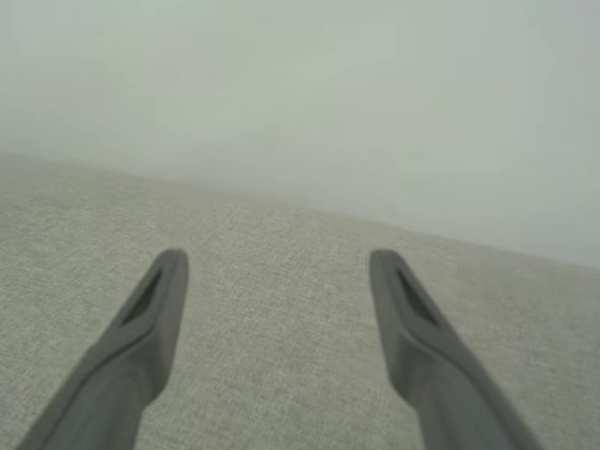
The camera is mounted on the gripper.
Out of point <58, 333> and point <195, 131>, which one is the farther away?
Answer:
Point <195, 131>.
Let me check the distance from the pale wall near <333, 43> to point <150, 210>. In m, please.
Answer:
0.264 m.
Tell me the distance from the viewpoint to point <262, 126>. In m, please.
Answer:
0.542 m.
I need to know which of point <150, 210> and point <436, 86> is farther from the camera.
Answer:
Point <436, 86>.
Please tell me whether point <432, 8> or point <316, 172> is farther from the camera.
Answer:
Point <316, 172>.
